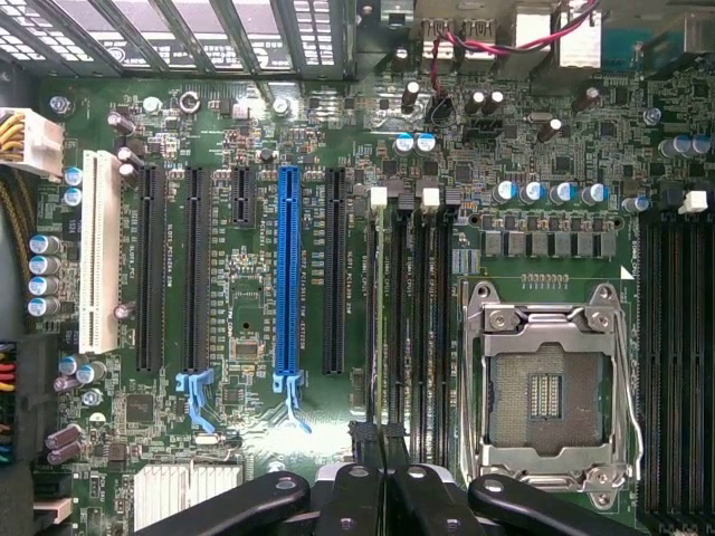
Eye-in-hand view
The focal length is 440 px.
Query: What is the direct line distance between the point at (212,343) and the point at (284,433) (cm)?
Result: 5.2
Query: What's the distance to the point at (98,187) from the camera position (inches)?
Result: 7.3
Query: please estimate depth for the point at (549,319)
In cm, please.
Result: 19.5
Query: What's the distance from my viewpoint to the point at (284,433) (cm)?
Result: 19.7
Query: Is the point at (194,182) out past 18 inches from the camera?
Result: no
